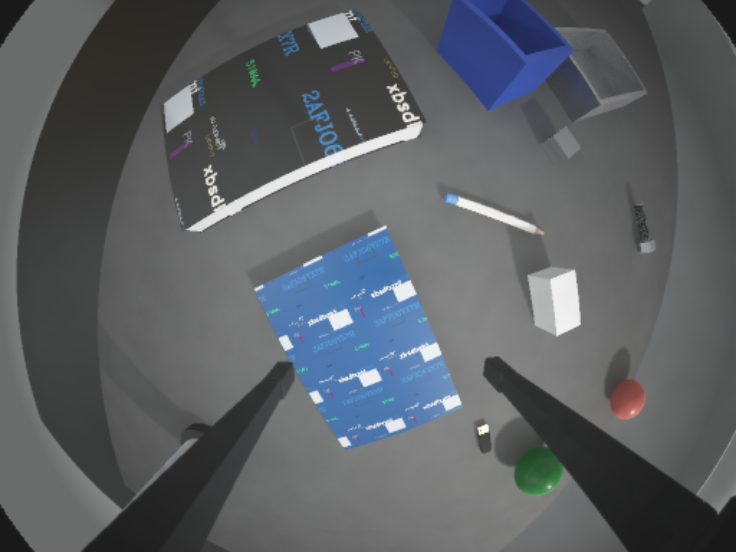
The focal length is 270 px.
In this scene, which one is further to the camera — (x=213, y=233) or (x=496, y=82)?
(x=213, y=233)

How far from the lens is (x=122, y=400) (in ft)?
0.90

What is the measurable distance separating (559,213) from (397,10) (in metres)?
0.31

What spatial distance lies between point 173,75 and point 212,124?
174 mm

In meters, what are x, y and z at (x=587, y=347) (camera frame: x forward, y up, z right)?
(0.243, -0.086, 0.266)

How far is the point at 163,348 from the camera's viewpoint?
0.26m

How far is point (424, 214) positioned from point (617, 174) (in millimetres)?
278

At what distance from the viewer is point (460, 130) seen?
22.8 centimetres

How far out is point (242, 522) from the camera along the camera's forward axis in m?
0.29

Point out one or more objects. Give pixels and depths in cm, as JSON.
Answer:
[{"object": "plug", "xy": [483, 437], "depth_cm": 24.8}, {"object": "bin", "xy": [496, 53], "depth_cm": 15.4}, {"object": "book", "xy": [361, 341], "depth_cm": 23.7}, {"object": "block", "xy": [555, 299], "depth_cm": 19.9}, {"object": "pencil", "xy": [492, 213], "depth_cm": 22.6}, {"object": "ball", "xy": [538, 472], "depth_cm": 20.6}]

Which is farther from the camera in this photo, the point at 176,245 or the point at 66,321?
the point at 66,321

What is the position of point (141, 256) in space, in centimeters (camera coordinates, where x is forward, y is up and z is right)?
(25.0, 2.4, -28.0)

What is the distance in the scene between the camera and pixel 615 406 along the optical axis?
0.720 feet

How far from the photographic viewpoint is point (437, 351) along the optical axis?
0.23 meters

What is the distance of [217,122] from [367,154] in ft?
0.50

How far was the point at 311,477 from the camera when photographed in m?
0.27

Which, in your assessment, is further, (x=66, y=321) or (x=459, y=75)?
(x=66, y=321)

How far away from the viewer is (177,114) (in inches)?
7.98
